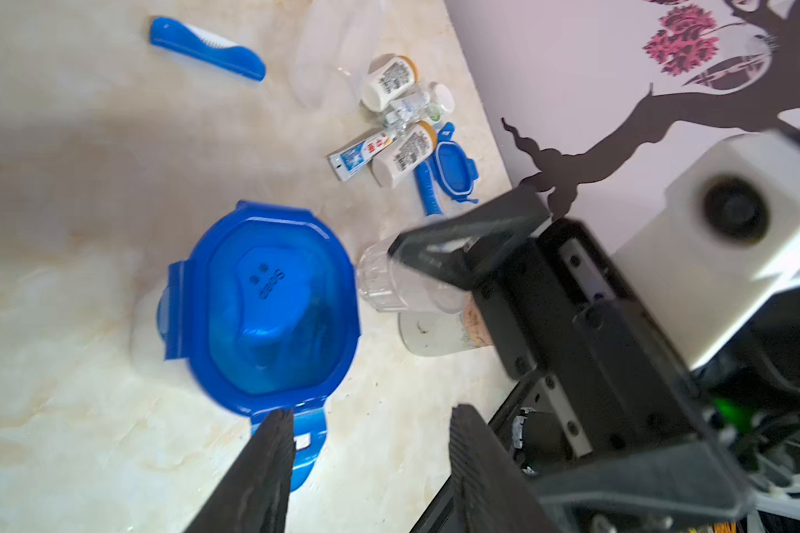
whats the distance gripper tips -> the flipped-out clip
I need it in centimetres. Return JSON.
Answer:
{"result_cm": 8.0}
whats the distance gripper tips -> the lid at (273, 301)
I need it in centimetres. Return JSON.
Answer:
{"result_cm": 8.1}
